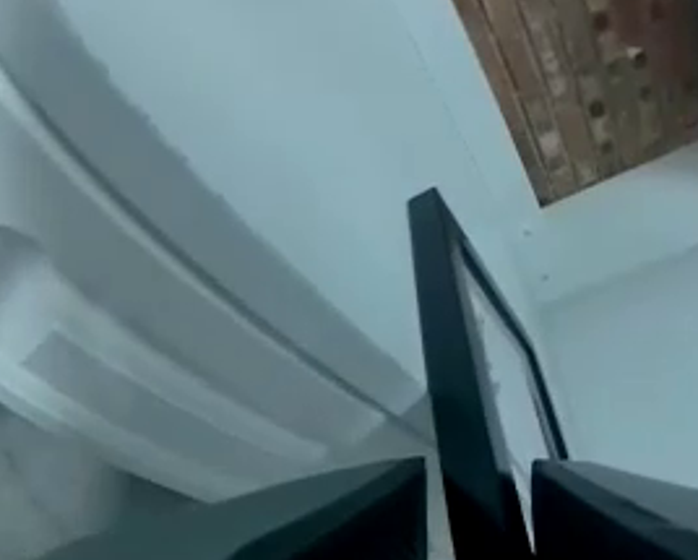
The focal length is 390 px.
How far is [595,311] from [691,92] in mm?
552

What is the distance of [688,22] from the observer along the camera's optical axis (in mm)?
478

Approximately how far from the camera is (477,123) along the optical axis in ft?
2.038

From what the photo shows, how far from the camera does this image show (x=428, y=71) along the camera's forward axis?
565 millimetres

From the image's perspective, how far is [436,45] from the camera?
0.542 m

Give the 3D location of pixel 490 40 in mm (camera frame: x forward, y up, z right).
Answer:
(604, 435, 230)

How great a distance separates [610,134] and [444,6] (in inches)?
18.80

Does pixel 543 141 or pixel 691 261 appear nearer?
pixel 691 261

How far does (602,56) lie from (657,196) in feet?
0.991

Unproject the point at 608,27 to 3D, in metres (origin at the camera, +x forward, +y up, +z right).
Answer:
(0.535, 0.479, 0.447)

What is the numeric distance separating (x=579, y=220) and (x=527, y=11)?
41.0 cm

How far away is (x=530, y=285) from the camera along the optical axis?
0.650 meters

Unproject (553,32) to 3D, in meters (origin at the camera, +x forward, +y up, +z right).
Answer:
(0.569, 0.458, 0.343)

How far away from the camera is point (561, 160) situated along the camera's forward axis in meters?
0.755

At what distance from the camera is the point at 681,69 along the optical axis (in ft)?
1.799

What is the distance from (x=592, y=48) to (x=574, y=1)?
101 millimetres

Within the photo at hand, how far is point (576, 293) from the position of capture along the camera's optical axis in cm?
60.6

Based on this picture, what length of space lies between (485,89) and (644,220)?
379mm

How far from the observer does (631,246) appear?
0.563 metres

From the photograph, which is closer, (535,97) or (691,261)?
(691,261)
